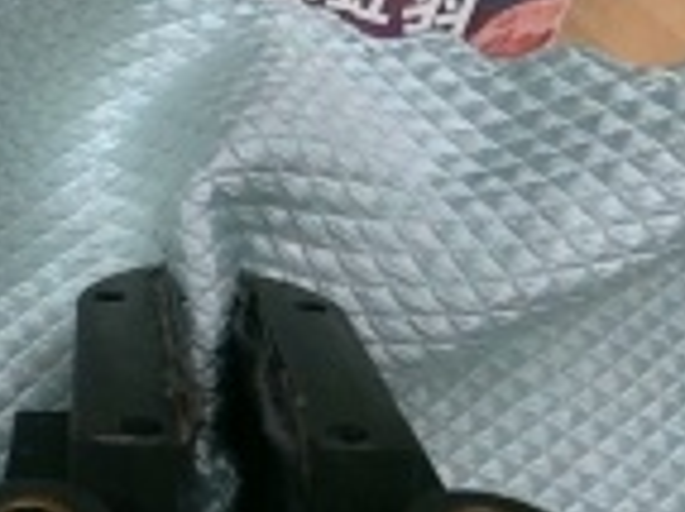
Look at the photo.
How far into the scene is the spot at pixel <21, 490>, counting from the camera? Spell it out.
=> Seven centimetres
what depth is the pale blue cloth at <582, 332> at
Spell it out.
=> Eleven centimetres
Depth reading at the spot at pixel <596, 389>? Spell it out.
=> Ten centimetres
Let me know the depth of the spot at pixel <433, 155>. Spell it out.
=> Ten centimetres
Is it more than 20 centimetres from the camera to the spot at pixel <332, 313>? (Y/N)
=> N
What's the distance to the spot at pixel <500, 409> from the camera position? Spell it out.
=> Ten centimetres
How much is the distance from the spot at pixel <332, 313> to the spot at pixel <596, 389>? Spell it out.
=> Three centimetres
